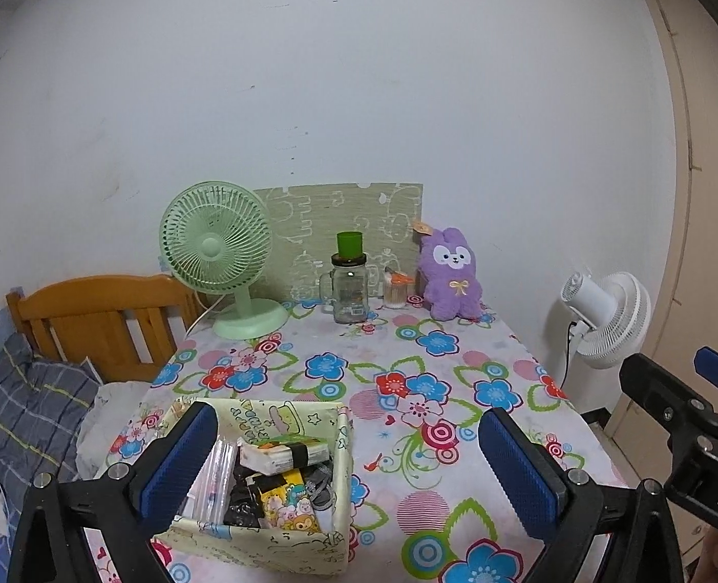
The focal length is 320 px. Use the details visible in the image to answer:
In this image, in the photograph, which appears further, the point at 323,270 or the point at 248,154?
the point at 323,270

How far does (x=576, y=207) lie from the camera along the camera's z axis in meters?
0.75

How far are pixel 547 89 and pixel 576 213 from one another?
372mm

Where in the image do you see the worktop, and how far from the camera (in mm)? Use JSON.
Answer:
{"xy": [445, 469], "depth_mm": 320}

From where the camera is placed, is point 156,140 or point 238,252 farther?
point 156,140

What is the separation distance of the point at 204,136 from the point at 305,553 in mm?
794

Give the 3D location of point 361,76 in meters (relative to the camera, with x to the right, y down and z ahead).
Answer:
(0.011, -0.499, 0.605)

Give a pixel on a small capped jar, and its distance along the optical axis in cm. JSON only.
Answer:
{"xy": [397, 290], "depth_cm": 71.5}

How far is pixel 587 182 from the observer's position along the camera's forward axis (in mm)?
723

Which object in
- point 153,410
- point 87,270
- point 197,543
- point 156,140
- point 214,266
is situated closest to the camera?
point 197,543

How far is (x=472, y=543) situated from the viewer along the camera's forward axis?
22.4cm

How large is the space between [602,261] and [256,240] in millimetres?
1028

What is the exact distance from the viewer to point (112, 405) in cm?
50.0

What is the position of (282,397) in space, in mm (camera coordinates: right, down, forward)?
(-116, 161, 453)

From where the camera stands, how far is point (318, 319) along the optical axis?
0.69 meters

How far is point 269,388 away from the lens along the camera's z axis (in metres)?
0.47

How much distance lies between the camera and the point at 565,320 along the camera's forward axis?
88.4cm

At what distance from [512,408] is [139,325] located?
3.118 feet

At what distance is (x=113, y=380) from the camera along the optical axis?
2.610ft
